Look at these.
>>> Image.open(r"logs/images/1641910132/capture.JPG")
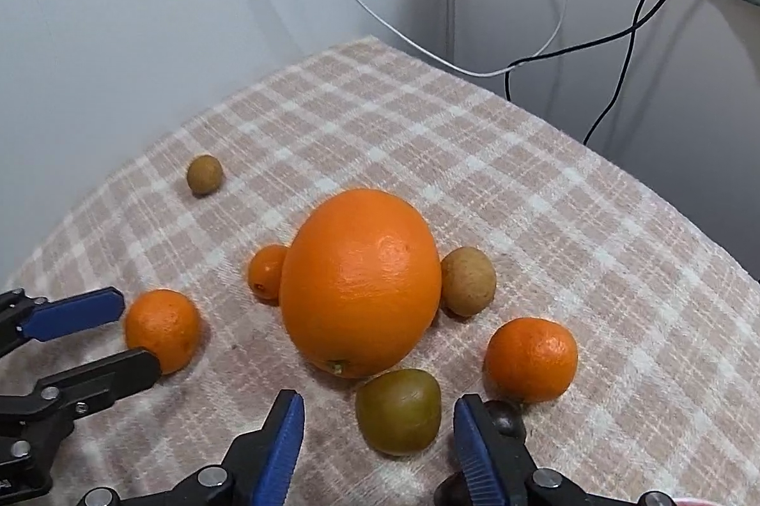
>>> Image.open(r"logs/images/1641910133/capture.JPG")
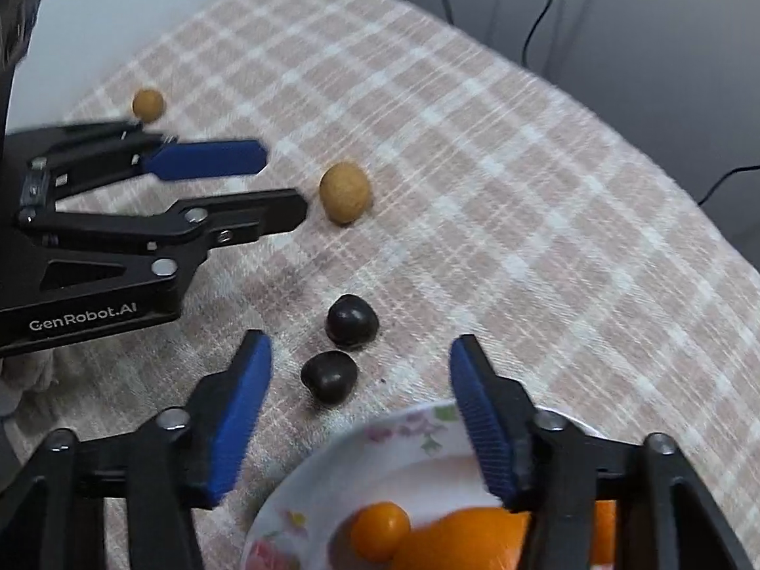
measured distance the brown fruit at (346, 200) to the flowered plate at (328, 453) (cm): 11.9
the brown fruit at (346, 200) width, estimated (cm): 2.8
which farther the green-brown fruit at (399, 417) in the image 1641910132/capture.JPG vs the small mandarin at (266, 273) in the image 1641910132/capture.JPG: small mandarin
